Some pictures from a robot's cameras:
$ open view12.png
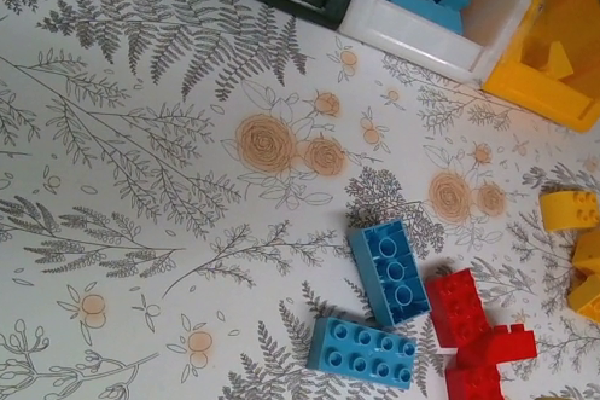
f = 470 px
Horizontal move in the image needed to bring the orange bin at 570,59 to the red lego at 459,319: left.
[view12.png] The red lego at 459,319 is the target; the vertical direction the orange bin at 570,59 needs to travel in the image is down.
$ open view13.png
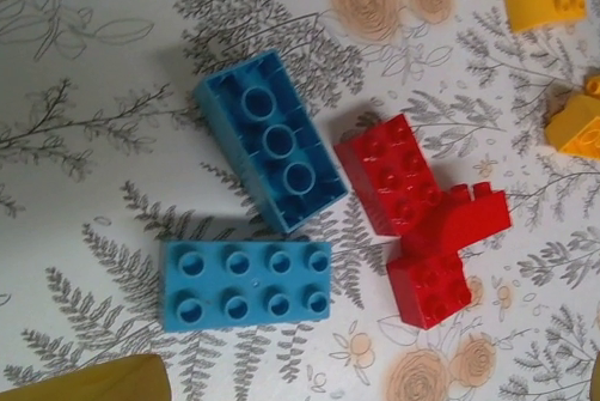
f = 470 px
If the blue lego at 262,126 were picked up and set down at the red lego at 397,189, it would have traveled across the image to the right.
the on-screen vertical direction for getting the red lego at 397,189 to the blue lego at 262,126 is up
